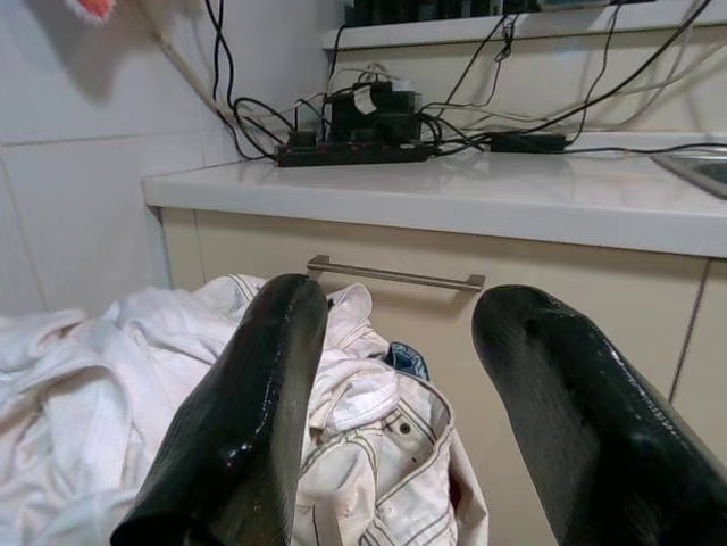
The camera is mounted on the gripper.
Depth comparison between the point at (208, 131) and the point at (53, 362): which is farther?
point at (208, 131)
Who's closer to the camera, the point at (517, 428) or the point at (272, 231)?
point at (517, 428)
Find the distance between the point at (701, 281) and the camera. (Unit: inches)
15.1
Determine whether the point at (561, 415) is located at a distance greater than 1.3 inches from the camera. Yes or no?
Yes
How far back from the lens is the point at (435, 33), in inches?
32.7
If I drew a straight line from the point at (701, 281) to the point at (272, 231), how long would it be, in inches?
16.8
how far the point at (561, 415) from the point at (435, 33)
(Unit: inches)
35.0
